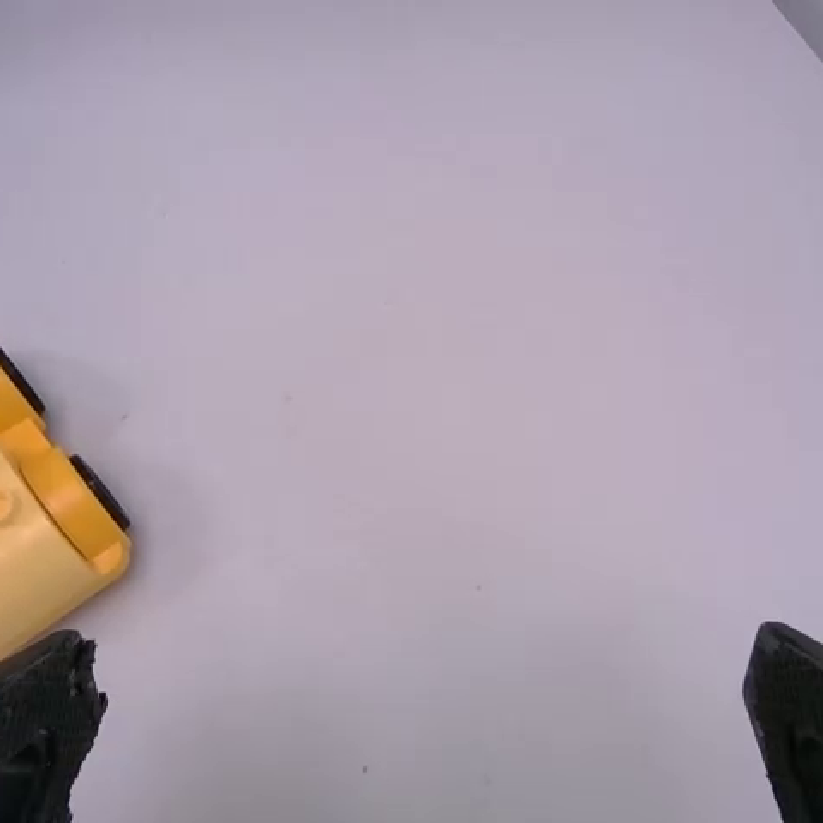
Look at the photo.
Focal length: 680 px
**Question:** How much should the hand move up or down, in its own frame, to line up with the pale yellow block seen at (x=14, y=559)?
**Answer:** Down: 1.3 in

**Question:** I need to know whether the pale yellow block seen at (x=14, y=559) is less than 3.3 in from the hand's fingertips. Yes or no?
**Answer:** No

